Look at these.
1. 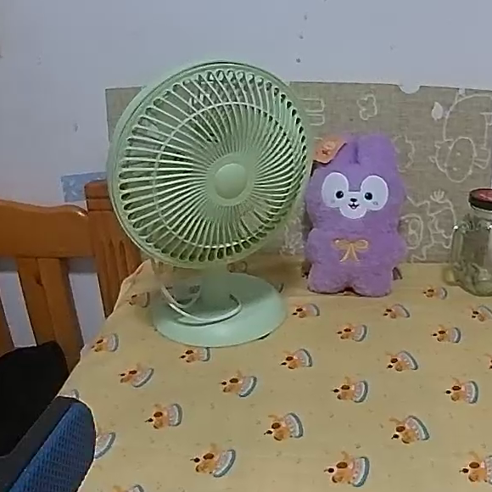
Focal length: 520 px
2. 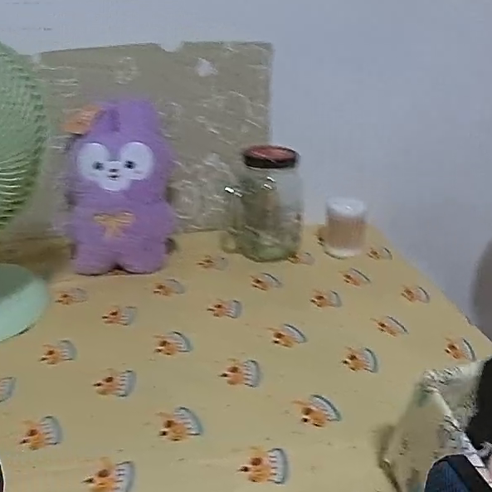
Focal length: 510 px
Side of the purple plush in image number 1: right.
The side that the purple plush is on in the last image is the left.
